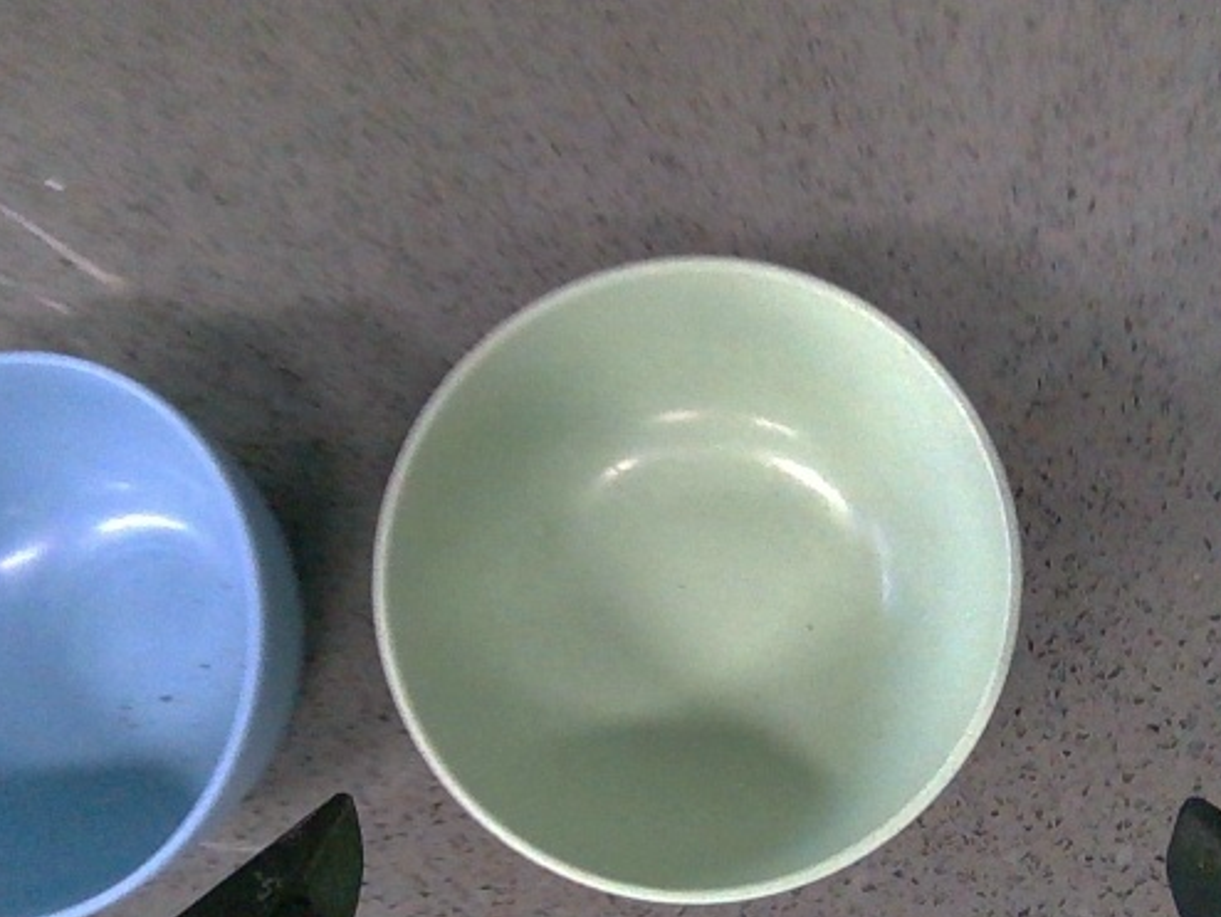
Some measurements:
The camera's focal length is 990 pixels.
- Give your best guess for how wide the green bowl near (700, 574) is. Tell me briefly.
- The green bowl near (700, 574) has a width of 12.9 cm.
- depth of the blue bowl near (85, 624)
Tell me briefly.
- The z-distance from the camera to the blue bowl near (85, 624) is 27.2 cm.
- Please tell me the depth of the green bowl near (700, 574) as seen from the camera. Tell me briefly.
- The green bowl near (700, 574) lies at roughly 25.2 cm from the camera.
